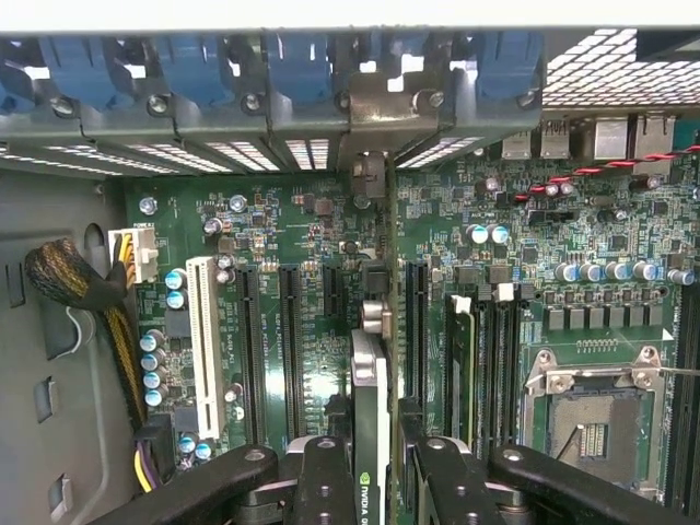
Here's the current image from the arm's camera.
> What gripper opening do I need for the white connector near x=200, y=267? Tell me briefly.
I'd say 0.5 inches.
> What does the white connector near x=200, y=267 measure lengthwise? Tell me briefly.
Somewhere around 3.4 inches.
